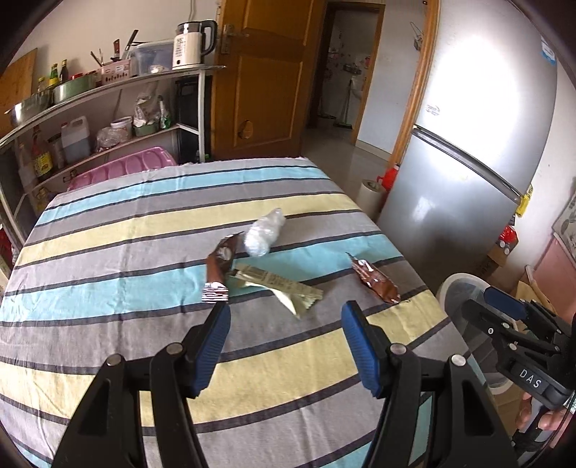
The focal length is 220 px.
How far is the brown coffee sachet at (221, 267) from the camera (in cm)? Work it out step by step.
True size ≈ 2.2 cm
Edges: (206, 265), (230, 269)
Apparent size = √((230 − 206)² + (269 − 265)²) = 24 px
Depth = focal length × true size ÷ apparent size = 220 × 2.2 ÷ 24 = 20.2 cm
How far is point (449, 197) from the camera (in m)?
0.609
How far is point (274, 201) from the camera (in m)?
0.312
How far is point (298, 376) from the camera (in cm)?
14.8
